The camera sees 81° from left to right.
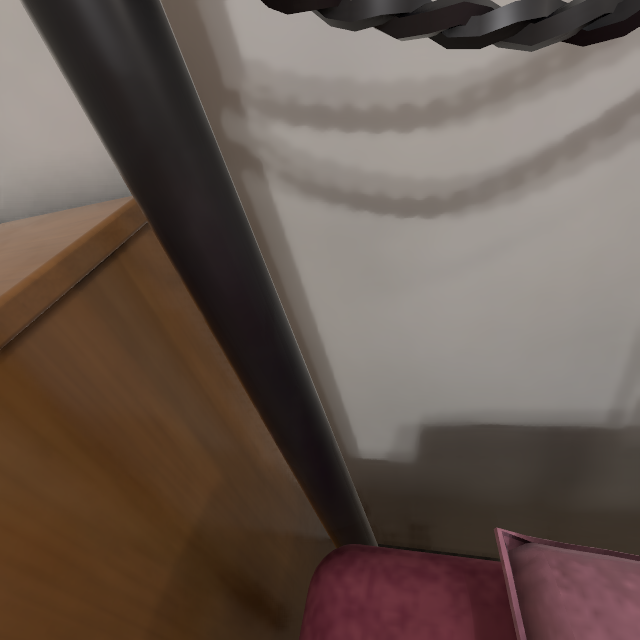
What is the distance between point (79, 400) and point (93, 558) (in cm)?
9.8

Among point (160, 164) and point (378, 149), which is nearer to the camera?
point (160, 164)

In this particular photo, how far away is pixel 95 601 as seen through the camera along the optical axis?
0.230m

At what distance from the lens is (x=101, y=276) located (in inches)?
9.79

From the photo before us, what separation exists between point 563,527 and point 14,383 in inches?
25.25

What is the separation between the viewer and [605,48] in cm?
19.1

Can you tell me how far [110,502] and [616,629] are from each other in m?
0.264

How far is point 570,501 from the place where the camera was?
1.547ft

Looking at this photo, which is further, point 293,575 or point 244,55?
point 293,575

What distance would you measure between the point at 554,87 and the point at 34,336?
12.41 inches

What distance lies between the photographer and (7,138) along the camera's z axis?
29.3 cm

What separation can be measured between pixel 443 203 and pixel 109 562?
323 mm

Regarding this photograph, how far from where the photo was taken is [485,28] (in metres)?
0.097

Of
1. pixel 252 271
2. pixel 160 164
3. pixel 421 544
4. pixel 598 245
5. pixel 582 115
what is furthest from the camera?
pixel 421 544

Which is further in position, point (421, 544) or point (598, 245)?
point (421, 544)

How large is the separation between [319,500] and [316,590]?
0.054 metres

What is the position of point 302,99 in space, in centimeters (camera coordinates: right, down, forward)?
(-1.1, -13.7, 23.4)

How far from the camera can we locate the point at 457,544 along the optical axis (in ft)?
2.046

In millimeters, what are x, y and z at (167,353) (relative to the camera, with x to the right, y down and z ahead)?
(-123, 27, 303)

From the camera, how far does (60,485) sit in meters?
0.214

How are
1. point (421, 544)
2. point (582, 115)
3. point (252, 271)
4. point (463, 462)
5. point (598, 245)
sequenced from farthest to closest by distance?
point (421, 544) → point (463, 462) → point (598, 245) → point (582, 115) → point (252, 271)

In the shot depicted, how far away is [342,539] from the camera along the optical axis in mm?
317

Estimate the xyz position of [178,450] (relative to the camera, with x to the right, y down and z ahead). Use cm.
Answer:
(-11.6, 10.7, 30.8)
